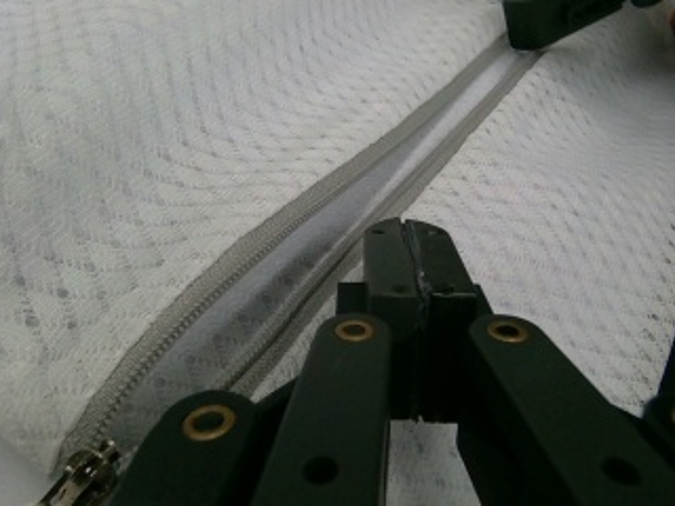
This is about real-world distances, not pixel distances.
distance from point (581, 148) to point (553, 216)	4.3 centimetres
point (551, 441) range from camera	4.9 centimetres
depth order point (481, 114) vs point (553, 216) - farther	point (481, 114)
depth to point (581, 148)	17.2 centimetres
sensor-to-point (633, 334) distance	12.6 centimetres
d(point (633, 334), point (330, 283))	8.8 centimetres
